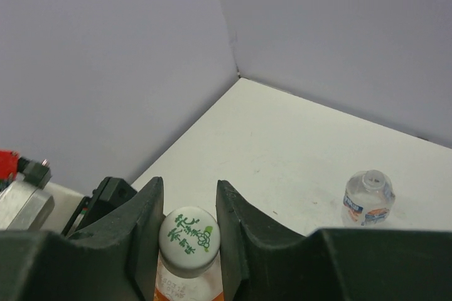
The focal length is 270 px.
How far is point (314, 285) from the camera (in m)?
0.04
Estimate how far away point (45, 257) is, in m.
0.04
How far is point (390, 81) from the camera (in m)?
0.60
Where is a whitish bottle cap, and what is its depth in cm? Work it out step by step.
Pixel: (188, 235)
Endpoints: (189, 207), (189, 278)
Apparent size = 278 - 207 = 71 px
Physical size ≈ 3.3 cm
Depth = focal length · physical size / apparent size = 270 · 3.3 / 71 = 12.5 cm
